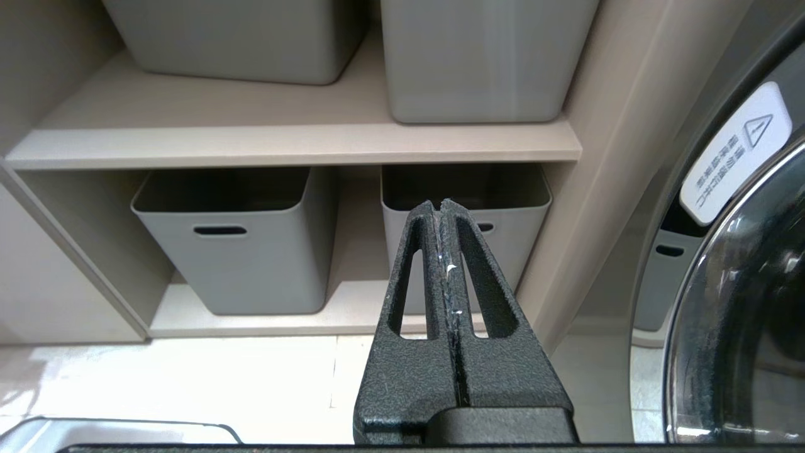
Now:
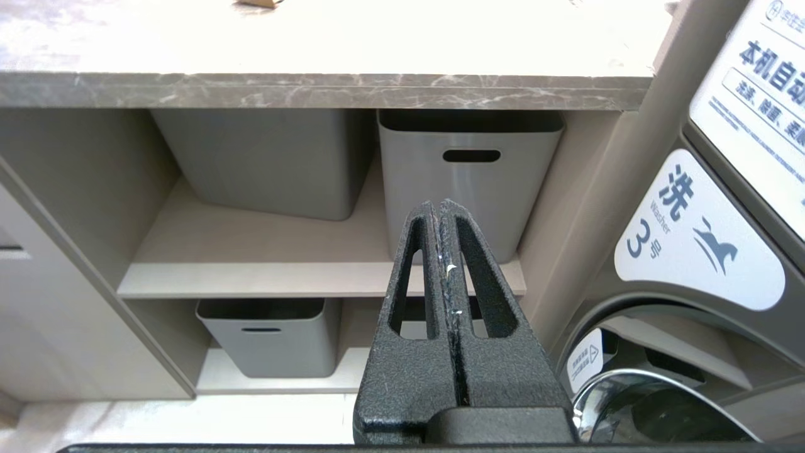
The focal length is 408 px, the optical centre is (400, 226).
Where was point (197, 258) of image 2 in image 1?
[127, 124]
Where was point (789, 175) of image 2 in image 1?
out of view
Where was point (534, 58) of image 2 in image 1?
out of view
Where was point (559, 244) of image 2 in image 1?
[656, 25]
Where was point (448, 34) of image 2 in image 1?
out of view
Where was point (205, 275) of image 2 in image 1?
[136, 141]
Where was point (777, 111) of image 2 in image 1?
out of view
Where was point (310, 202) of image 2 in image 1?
[283, 53]
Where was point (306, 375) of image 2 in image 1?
[290, 310]
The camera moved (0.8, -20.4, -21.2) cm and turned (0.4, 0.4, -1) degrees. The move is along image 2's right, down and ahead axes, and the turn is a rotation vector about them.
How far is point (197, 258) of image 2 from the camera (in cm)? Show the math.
Same point in image 1: (127, 124)
Lens distortion: small
With the camera's turn undone = (127, 124) rotated by (-0.4, -0.4, 1) degrees = (125, 122)
Shift in y = 122 - 258 = -136 px
Pixels from centre = 122 - 226 = -104 px
Depth = (focal length · move down - pixels from centre · move ahead) / shift = (408 · (-20.4) - (-104) · (-21.2)) / (-136) = (-8323.2 - 2204.8) / (-136) = -10528 / (-136) = 77.4 cm
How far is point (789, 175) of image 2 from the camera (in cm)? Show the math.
Same point in image 1: out of view, so can't triangulate
Estimated depth ≈ 24.4 cm
